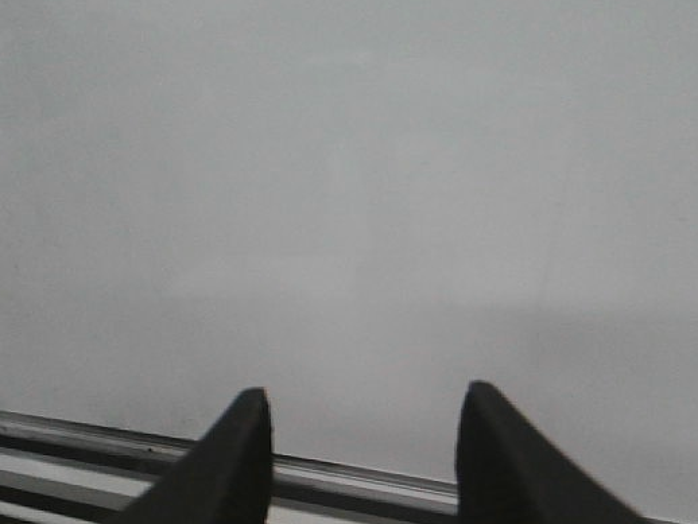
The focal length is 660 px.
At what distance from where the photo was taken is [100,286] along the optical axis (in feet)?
1.201

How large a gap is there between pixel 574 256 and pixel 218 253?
6.53 inches

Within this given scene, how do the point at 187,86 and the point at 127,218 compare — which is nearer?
the point at 187,86

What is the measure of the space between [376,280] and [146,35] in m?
0.143

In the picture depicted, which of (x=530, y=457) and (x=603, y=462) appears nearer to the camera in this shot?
(x=530, y=457)

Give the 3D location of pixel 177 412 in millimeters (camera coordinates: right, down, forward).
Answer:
(-101, 89, 396)

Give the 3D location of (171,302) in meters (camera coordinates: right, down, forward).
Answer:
(-0.093, 0.021, 0.352)

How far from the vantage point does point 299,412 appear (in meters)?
0.356

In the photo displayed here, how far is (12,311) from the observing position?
0.407 metres

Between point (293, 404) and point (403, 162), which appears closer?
point (403, 162)

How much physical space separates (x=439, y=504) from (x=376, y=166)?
7.25 inches

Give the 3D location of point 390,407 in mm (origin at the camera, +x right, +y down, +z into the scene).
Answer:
(21, 73, 330)

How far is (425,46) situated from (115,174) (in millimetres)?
168

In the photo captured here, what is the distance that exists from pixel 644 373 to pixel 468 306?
0.248ft

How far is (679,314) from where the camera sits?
24.9cm

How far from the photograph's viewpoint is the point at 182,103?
0.948 feet

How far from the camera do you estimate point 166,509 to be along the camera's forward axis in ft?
0.254

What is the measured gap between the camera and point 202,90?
0.282 metres

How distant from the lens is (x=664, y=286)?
0.246 metres

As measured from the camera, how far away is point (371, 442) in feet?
1.140

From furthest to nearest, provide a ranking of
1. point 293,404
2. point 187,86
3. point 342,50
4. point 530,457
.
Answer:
point 293,404 → point 187,86 → point 342,50 → point 530,457

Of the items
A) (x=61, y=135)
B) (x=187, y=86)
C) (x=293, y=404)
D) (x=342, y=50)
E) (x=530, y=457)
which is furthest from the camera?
(x=293, y=404)

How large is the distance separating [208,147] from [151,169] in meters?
0.036
